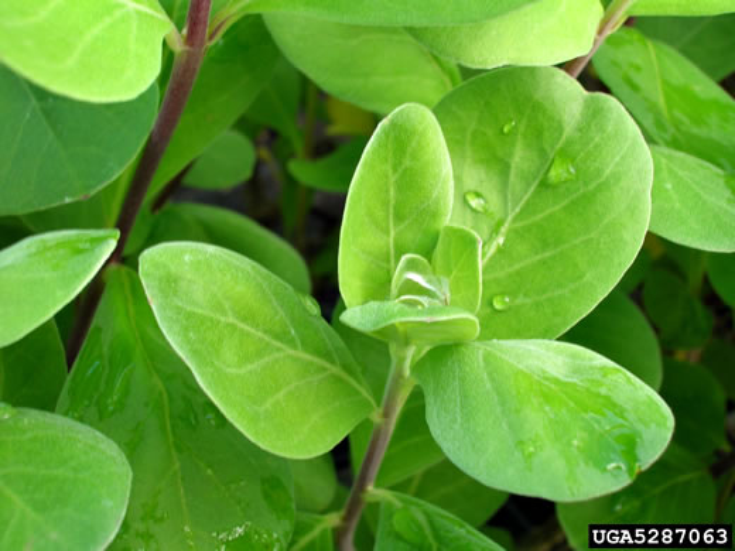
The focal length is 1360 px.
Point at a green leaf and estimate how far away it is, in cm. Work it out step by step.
Pixel: (173, 437)
Edge pixels: (96, 312), (246, 547)
Apparent size = sqrt((246 - 96)^2 + (547 - 312)^2) = 279 px
Physical size ≈ 5.8 cm
Depth = focal length * physical size / apparent size = 1360 * 5.8 / 279 = 28.3 cm
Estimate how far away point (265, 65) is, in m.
0.336
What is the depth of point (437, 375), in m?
0.259
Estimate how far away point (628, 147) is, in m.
0.271
